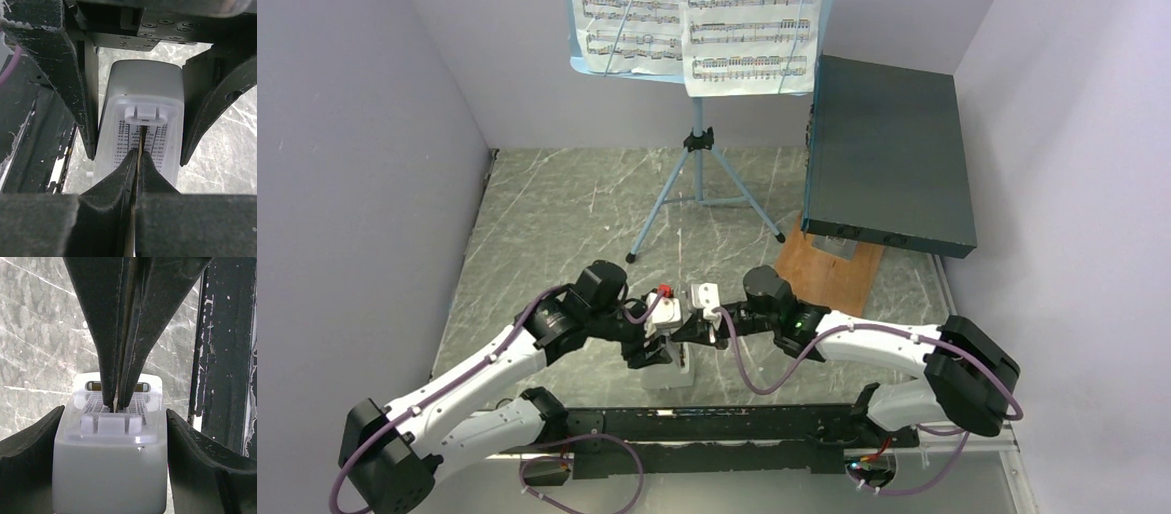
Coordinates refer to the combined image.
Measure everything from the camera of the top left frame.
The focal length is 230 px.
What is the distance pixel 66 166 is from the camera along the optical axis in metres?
0.300

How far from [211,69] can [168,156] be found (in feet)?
0.208

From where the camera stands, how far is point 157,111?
11.5 centimetres

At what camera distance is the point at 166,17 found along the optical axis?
0.281 ft

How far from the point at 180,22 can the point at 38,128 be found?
0.894ft

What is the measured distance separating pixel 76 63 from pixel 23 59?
312mm

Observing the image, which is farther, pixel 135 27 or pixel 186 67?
pixel 186 67

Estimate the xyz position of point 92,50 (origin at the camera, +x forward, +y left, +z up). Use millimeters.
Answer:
(138, 21, 45)

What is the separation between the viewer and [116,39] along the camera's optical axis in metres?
0.131

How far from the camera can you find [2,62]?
0.365m

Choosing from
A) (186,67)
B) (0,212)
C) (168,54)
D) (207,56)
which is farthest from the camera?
(168,54)

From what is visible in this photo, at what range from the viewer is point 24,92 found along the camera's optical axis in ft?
1.124

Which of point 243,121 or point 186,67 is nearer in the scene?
point 186,67

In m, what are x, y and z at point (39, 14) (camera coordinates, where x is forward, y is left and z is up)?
(0.071, 0.027, 0.034)

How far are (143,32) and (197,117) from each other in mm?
55

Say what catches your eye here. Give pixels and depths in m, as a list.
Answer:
- thin pendulum rod [143, 134]: 0.132 m
- printed tempo scale [123, 142]: 0.139 m
- metronome [142, 80]: 0.117 m

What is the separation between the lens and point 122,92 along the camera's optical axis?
0.115 metres

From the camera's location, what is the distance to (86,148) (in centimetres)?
16.0
